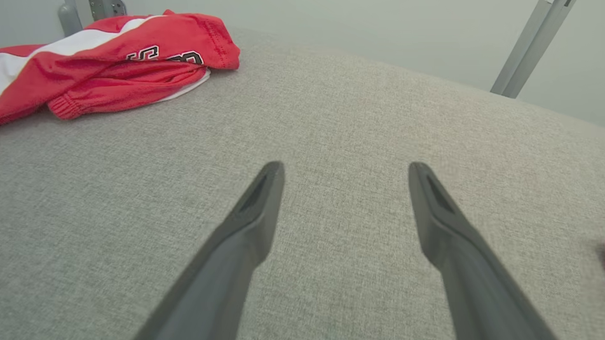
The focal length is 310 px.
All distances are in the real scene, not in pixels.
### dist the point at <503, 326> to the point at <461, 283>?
1.2 cm

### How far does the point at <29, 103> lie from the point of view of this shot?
23.8 cm

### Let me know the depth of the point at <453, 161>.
25.9 cm

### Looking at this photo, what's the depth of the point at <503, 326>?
5.4 cm

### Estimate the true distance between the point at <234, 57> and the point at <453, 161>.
23.5 cm

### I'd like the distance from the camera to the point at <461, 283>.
6.5 cm

